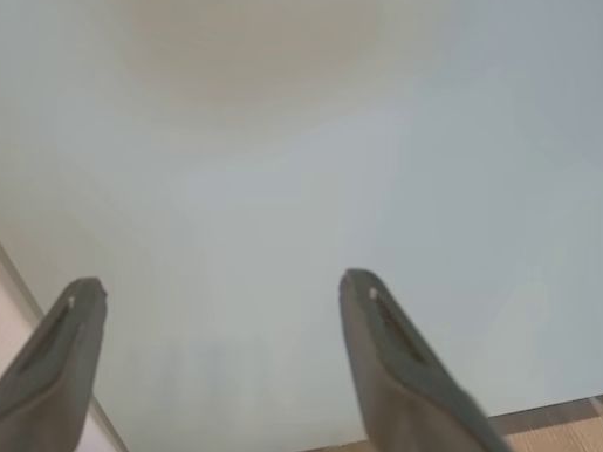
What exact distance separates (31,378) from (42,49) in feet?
0.553

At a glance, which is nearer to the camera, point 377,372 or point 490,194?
point 377,372

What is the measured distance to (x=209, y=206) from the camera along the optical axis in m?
0.274

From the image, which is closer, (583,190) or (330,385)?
(583,190)

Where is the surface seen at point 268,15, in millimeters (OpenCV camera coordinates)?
(-13, -80, 216)

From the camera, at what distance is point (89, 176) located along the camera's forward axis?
0.247m

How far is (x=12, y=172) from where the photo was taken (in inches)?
9.32

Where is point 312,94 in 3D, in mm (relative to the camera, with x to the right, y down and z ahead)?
(4, -56, 244)

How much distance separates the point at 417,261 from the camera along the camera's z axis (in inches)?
13.03

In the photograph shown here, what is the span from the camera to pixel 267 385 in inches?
15.18

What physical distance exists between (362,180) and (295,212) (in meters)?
0.036

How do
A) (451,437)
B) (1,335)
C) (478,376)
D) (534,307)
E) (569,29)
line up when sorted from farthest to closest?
(478,376)
(534,307)
(1,335)
(569,29)
(451,437)

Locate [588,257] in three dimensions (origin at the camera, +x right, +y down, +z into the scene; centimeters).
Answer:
(16.9, 1.9, 36.0)

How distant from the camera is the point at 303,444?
0.450m

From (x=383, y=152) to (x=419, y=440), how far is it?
0.207 metres

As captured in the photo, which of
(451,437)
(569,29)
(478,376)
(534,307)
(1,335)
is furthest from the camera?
(478,376)

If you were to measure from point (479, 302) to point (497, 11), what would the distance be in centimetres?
19.0

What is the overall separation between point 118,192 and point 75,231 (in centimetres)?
3.3

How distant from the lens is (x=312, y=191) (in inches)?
11.02

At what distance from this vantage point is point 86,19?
0.201 metres

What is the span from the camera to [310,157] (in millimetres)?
266

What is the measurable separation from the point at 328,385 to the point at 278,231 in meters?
0.153

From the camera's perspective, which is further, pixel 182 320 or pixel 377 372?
pixel 182 320
